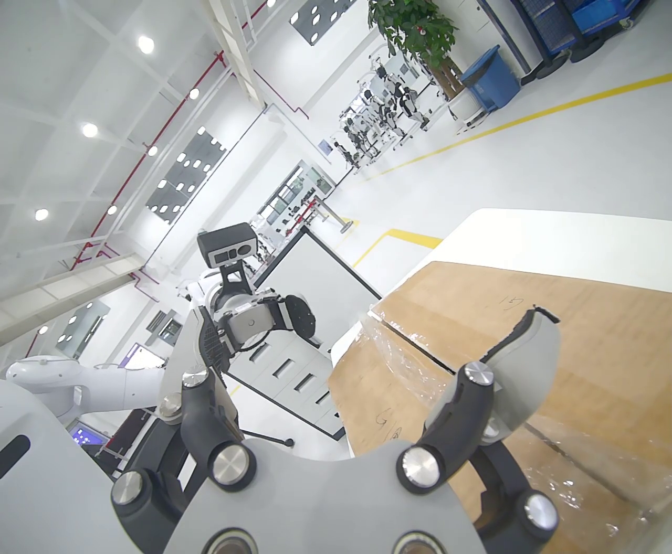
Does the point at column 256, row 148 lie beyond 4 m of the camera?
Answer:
Yep
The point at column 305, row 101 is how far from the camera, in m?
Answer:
The depth is 4.75 m.
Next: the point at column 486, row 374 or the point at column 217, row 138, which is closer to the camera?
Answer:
Going with the point at column 486, row 374.
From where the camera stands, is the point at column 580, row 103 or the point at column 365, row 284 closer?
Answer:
The point at column 365, row 284, by the look of it.
